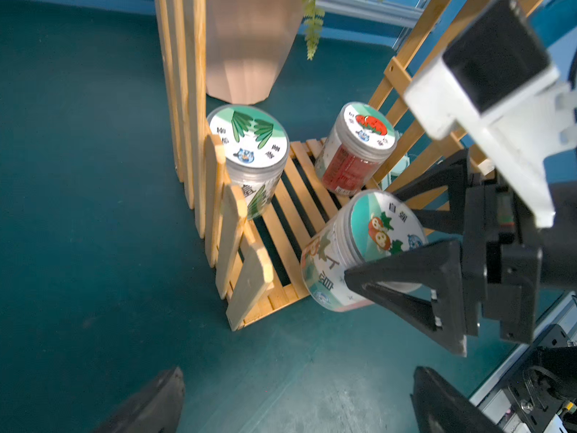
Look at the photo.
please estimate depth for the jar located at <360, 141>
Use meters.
~0.28 meters
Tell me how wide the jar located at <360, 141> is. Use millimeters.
~75 millimeters
